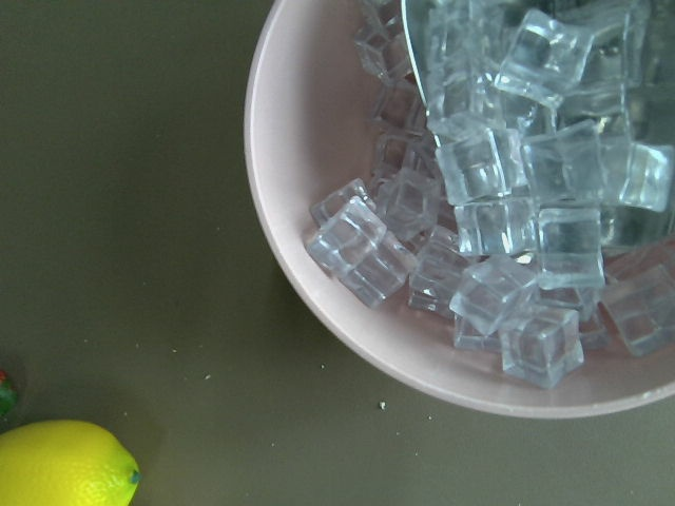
Can you tell how far point 220,374 is from the camera? I need it in centimetres. Roughly is fine.
Answer: 28cm
Can you tell how far point 535,209 is from the camera? I need it in centimetres. Roughly is fine.
Answer: 18cm
Can you tell how far point 502,229 is from the camera? I need it in centimetres. Roughly is fine.
Answer: 18cm
Can you tell how far point 513,305 is from the camera? I need it in centimetres. Roughly is fine.
Answer: 18cm
